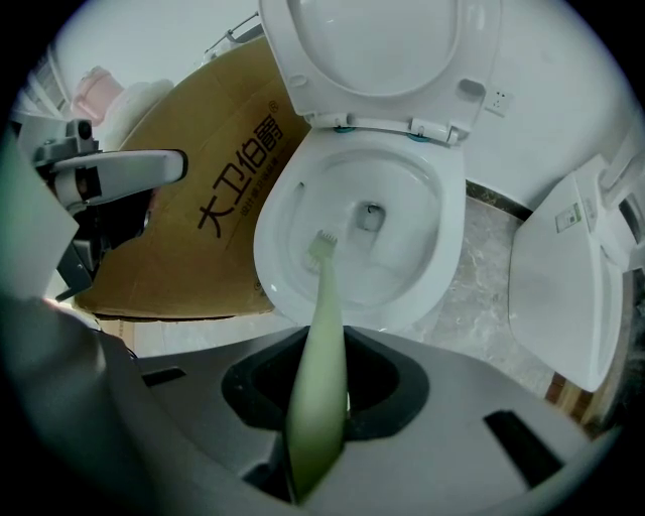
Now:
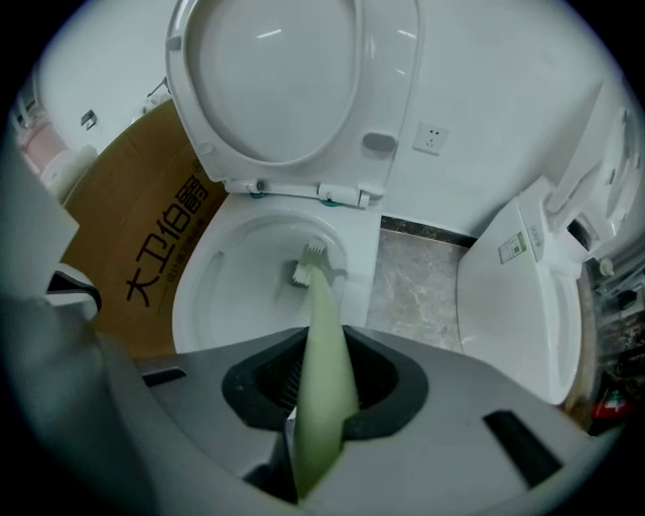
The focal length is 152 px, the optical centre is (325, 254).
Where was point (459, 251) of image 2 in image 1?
[515, 222]
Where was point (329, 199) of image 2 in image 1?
[420, 133]
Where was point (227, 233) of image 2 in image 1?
[311, 164]
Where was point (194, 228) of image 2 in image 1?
[269, 165]
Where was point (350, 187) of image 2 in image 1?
[441, 124]
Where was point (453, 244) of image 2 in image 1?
[510, 214]
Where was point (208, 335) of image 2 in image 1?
[288, 260]
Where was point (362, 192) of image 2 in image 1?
[452, 129]
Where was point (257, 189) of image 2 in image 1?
[346, 123]
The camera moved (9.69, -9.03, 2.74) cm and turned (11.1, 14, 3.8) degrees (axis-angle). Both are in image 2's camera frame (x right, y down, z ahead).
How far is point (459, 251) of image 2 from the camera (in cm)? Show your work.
Same point in image 1: (515, 222)
Lens distortion: too large to triangulate
Estimated depth ≈ 65.6 cm
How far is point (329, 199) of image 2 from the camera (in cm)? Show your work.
Same point in image 1: (420, 133)
Lens distortion: too large to triangulate
Estimated depth ≈ 27.6 cm
